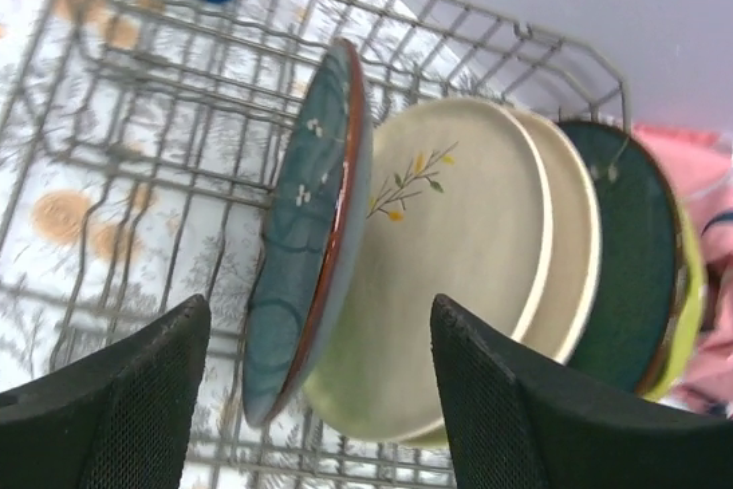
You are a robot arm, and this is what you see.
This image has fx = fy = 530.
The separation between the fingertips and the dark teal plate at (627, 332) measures 0.180 m.
